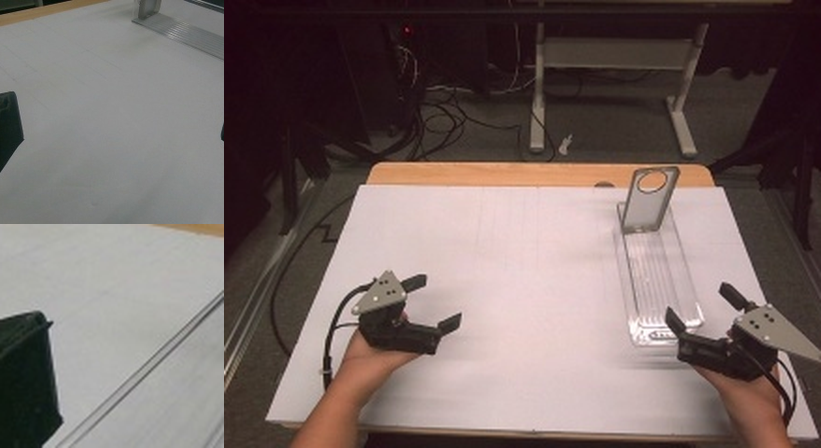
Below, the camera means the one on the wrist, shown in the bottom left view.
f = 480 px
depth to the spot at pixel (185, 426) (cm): 22.2
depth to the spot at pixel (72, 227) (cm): 54.1
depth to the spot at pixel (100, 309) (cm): 38.0
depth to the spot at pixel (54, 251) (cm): 48.7
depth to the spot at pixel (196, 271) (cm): 41.9
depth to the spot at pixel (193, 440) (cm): 23.5
